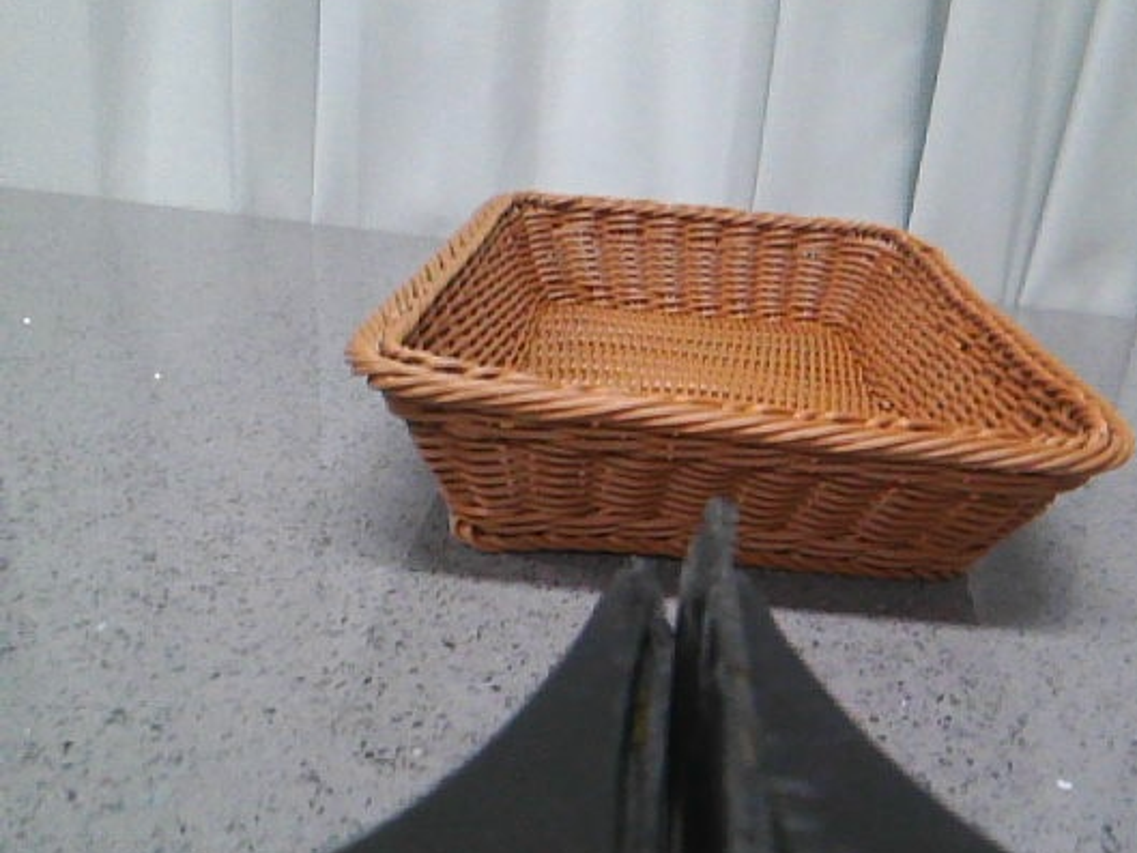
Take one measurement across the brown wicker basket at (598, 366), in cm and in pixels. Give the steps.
Real span ≈ 23.8 cm
Edges: (350, 360), (1112, 411)
Apparent span = √((1112 − 350)² + (411 − 360)²) = 764 px
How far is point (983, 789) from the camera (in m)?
0.263
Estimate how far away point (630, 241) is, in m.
0.607
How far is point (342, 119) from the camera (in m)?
0.749
